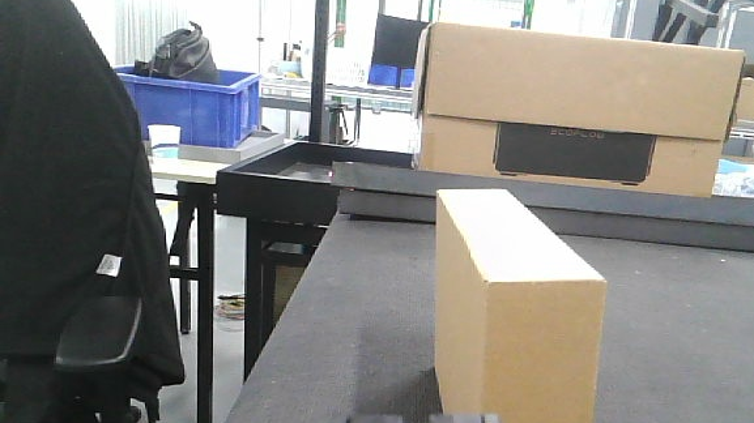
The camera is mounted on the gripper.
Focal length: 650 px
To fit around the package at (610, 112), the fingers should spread 21.3 centimeters.
